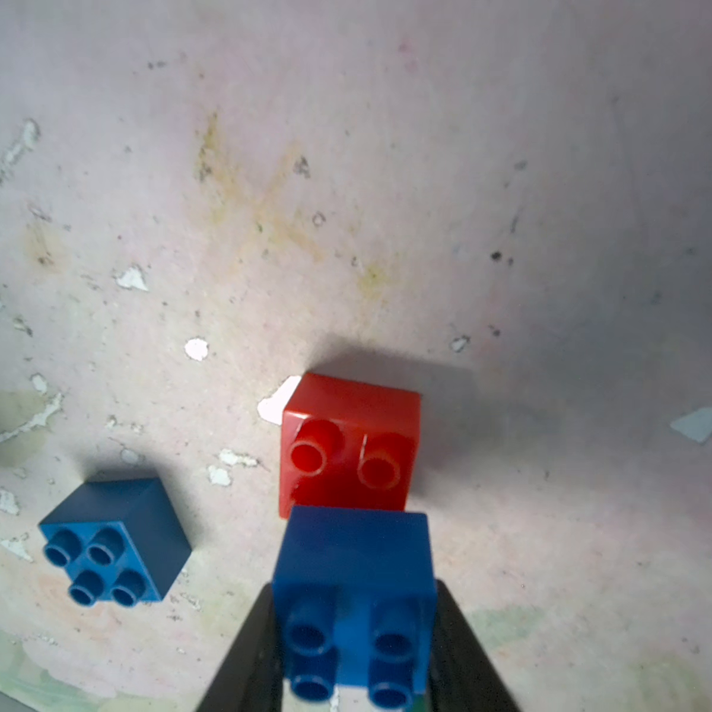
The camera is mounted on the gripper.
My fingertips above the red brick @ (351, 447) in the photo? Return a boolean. false
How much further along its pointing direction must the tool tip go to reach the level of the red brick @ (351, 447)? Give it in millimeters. roughly 11mm
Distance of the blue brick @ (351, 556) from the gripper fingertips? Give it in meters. roughly 0.021m
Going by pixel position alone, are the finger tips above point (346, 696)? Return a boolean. true
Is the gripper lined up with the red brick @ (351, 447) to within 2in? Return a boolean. true
